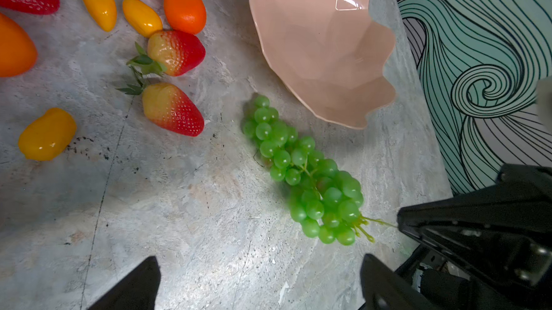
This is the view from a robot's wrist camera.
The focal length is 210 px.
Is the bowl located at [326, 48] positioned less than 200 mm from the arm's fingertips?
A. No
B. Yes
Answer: A.
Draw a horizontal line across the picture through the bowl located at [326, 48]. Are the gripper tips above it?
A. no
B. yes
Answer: A.
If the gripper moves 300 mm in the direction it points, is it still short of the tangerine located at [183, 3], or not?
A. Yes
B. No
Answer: B.
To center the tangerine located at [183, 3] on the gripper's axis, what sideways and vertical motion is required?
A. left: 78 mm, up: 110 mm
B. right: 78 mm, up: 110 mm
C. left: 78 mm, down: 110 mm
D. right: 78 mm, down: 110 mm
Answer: A.
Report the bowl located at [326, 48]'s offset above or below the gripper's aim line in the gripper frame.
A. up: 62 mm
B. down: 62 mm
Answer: A.
